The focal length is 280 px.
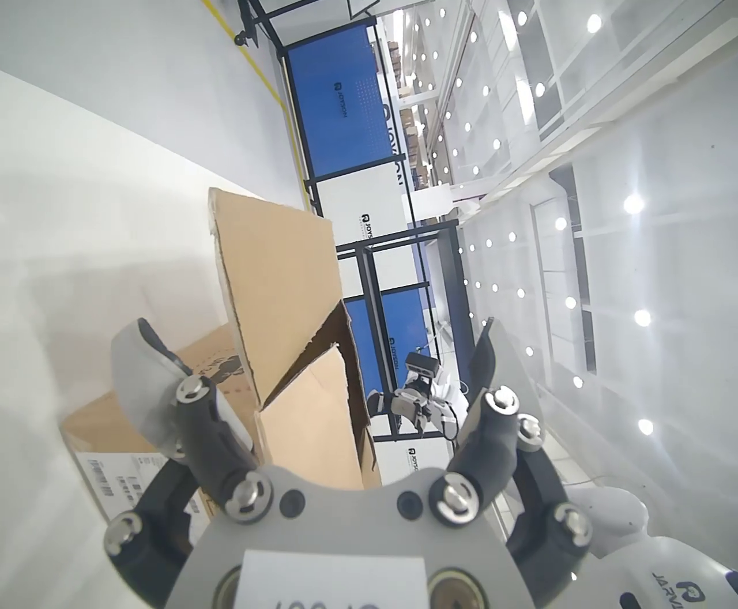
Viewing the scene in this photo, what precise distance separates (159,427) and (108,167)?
30.2cm

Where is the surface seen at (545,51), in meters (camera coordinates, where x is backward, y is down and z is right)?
(-3.403, -3.502, 2.609)

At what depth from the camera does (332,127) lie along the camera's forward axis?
9.813 ft

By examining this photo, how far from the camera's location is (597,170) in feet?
12.434

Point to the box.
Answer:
[288,323]

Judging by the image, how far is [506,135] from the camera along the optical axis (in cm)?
441.5

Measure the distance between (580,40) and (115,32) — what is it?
5023 mm

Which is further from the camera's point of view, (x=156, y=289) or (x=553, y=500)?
(x=156, y=289)

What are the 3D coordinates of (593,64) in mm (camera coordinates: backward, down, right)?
(-3122, -3118, 3064)

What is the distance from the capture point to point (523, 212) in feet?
16.530

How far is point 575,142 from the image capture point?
372.0cm

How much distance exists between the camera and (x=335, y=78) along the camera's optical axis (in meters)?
2.900

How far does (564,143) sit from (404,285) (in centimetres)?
319.5

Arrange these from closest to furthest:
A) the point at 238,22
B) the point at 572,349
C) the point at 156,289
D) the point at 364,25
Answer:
the point at 156,289 → the point at 238,22 → the point at 364,25 → the point at 572,349

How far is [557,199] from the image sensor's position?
14.331ft

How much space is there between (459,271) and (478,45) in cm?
525.3

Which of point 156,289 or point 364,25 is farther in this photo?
point 364,25

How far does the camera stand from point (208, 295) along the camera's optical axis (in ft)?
1.207
